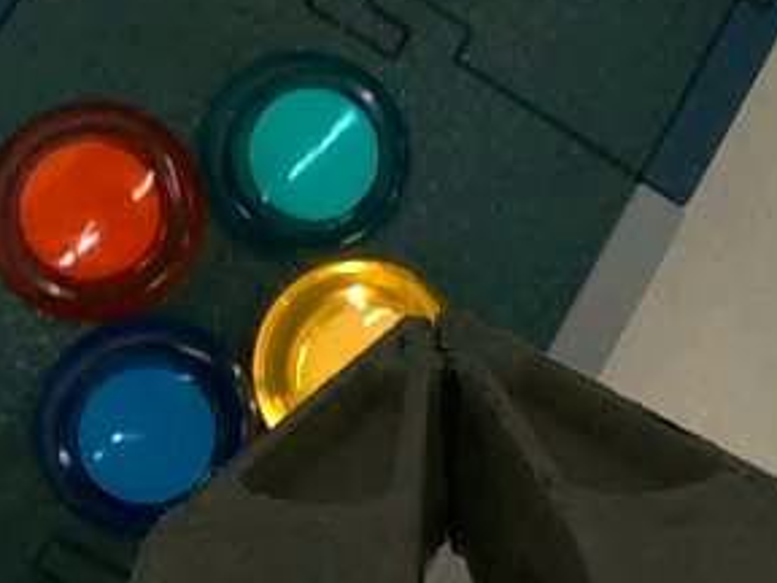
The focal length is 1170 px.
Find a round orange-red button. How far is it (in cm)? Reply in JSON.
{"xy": [87, 209], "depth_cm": 16.9}
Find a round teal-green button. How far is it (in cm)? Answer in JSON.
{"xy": [306, 155], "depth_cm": 17.5}
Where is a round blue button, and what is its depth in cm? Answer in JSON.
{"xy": [144, 427], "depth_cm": 16.9}
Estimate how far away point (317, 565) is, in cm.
7.9
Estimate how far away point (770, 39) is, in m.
0.199
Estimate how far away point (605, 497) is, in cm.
8.7
